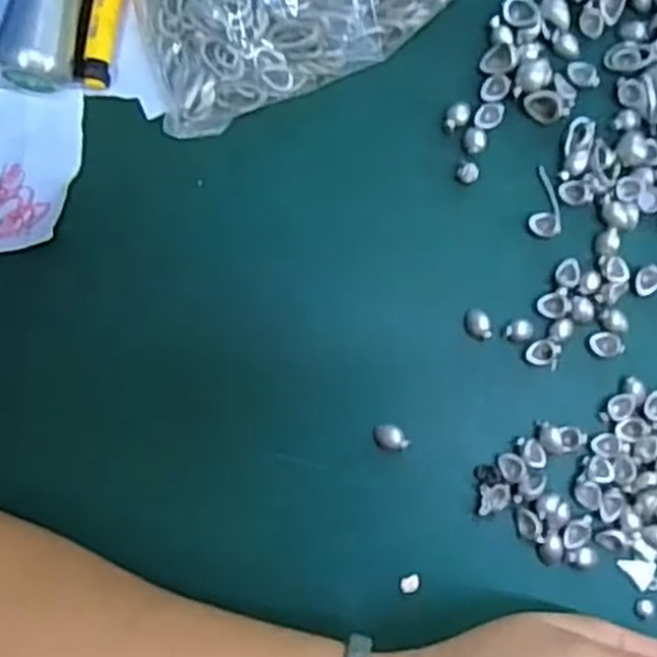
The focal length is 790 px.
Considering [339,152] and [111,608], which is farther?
[339,152]

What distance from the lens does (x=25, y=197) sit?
9.69 inches

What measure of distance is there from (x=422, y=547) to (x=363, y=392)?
0.05 meters

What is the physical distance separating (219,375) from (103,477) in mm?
43

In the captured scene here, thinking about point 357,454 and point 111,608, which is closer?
point 111,608

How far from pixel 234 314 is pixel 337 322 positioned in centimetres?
3.2

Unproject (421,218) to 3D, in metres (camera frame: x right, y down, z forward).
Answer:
(0.030, -0.036, 0.254)

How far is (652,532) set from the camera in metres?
0.24

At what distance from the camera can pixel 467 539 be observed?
0.24 metres

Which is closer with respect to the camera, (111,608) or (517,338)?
(111,608)

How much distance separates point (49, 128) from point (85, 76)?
2.0 centimetres

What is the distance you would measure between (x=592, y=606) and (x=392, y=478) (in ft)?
0.24

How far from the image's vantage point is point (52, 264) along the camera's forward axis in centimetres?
23.8

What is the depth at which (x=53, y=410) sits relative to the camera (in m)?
0.23

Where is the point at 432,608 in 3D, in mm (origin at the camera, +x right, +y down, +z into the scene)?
(32, 85, 241)

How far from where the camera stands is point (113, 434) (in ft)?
0.75

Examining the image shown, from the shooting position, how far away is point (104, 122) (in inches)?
9.96

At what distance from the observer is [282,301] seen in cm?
25.0

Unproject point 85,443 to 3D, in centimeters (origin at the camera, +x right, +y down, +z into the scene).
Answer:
(-6.7, 3.2, 22.7)

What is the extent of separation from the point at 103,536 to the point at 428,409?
0.10 metres

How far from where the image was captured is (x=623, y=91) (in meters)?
0.26
